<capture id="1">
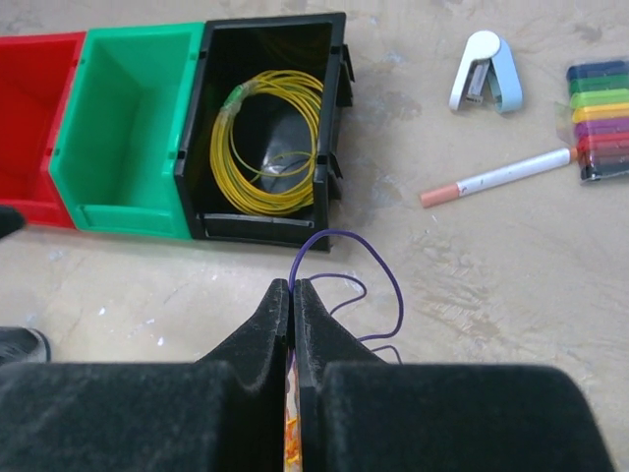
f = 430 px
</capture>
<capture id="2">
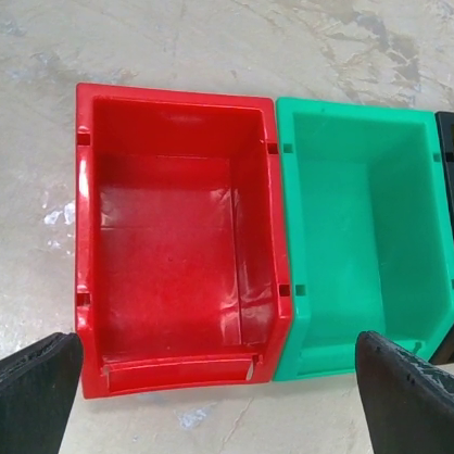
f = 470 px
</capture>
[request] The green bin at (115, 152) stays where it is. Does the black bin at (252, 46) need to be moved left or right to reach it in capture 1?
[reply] left
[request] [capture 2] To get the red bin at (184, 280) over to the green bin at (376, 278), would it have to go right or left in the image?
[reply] right
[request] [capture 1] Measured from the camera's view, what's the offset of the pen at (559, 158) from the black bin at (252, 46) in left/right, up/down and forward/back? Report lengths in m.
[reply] right: 0.242, down: 0.103, back: 0.038
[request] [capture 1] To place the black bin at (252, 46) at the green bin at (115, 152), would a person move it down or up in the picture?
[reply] down
